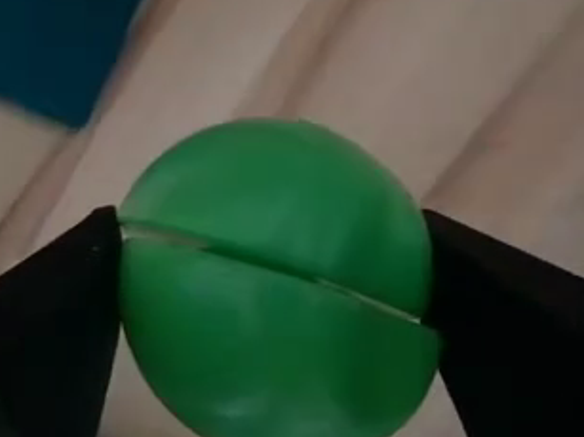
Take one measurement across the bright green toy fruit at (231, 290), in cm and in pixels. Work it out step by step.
True span ≈ 4.4 cm
Edge pixels: (122, 293), (428, 287)
Apparent span = sqrt((428 - 122)^2 + (293 - 287)^2) = 306 px
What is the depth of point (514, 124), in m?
0.265
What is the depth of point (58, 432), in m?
0.073
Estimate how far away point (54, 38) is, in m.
0.238
